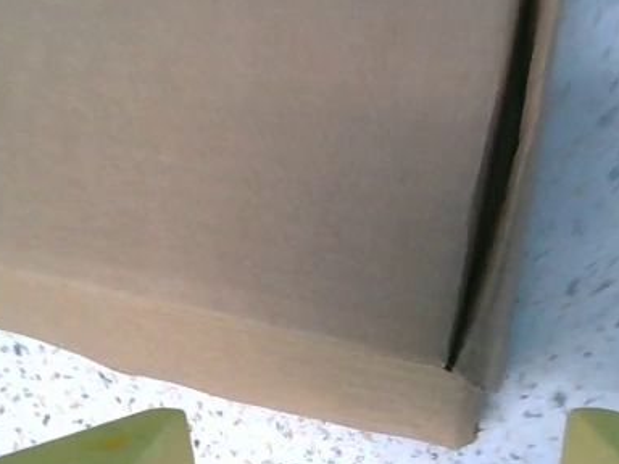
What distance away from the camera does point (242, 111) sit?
0.541ft

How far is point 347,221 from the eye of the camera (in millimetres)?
147

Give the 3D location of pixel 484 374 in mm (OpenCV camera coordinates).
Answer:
(39, 31, 138)

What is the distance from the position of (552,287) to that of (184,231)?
10.5cm

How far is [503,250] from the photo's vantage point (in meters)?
0.143

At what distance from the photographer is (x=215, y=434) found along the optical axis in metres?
0.207

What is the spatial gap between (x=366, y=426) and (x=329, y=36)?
110 mm

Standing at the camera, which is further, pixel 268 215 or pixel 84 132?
pixel 84 132

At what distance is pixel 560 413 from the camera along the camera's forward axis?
171mm

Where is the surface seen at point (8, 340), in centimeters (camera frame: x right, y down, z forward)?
(-11.1, 4.0, 24.5)

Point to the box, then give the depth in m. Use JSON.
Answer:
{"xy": [203, 86], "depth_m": 0.171}

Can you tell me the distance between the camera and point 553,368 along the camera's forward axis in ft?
0.573

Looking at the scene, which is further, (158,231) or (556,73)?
(556,73)

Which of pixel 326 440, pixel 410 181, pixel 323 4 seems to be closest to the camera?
pixel 410 181

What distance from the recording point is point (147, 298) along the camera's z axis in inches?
6.37

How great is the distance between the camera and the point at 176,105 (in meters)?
0.173

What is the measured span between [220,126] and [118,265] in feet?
0.144

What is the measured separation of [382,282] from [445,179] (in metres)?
0.027
